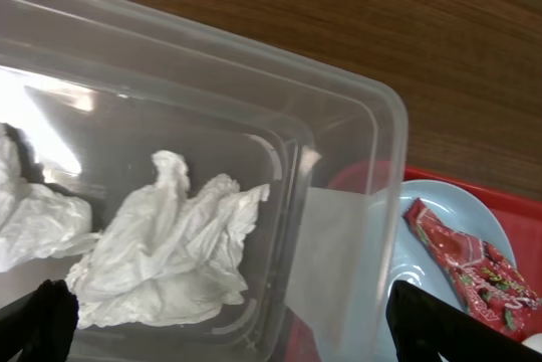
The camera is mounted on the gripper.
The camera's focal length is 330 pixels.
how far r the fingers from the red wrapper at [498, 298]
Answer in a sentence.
The red wrapper lies roughly 0.285m from the fingertips.
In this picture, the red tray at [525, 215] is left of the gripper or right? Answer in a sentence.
The red tray at [525, 215] is positioned to the gripper's right.
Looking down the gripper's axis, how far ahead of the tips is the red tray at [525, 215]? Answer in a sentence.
The remaining forward travel before the fingers are even with the red tray at [525, 215] is 0.182m.
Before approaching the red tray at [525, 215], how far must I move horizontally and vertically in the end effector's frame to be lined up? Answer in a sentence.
The in-plane displacement from the gripper axis to the red tray at [525, 215] amounts to 0.269m right and 0.085m down.
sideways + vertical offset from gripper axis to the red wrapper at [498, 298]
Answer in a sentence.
To center the red wrapper at [498, 298] on the tool axis, the gripper moves 0.220m right and 0.130m down.
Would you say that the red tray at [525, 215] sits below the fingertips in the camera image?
No.
